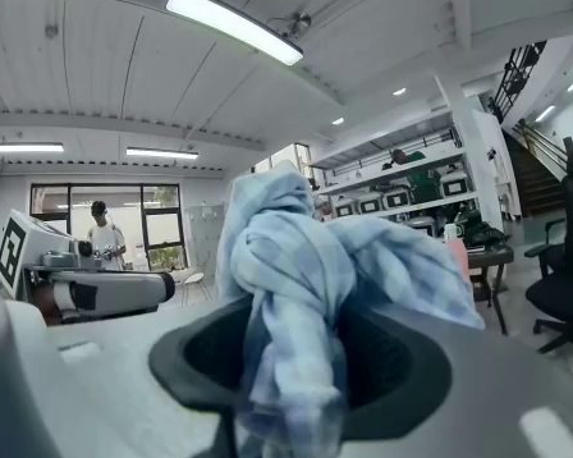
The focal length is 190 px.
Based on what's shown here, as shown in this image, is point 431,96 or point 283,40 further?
point 431,96

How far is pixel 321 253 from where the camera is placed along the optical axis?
89 millimetres

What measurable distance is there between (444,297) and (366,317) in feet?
0.17

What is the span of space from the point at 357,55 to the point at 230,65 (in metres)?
1.55

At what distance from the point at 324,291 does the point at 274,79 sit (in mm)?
2745

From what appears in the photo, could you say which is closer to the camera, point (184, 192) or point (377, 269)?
point (377, 269)

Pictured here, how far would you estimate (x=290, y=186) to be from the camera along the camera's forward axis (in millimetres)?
106

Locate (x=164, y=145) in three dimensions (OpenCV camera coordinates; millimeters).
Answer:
(-2320, -1495, 3100)

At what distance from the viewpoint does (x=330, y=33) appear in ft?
4.57

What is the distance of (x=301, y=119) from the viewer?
3.12 meters

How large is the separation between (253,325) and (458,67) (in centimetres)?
319.0

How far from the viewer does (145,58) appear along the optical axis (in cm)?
128.5

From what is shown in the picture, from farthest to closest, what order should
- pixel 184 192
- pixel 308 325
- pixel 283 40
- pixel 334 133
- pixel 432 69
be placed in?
pixel 184 192
pixel 334 133
pixel 432 69
pixel 283 40
pixel 308 325

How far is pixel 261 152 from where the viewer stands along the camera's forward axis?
13.249ft

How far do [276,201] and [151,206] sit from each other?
16.810 feet

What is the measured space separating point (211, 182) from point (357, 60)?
4385 millimetres

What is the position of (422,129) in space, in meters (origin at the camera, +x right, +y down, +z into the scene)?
(1.605, -1.134, 1.766)

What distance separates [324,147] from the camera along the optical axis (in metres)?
3.86

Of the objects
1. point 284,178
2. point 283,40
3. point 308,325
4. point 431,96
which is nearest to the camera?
point 308,325

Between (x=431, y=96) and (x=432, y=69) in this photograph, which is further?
(x=431, y=96)

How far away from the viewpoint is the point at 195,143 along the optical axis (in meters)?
3.30

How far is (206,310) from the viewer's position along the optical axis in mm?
75

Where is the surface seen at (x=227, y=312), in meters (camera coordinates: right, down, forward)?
(-0.025, 0.035, 0.077)
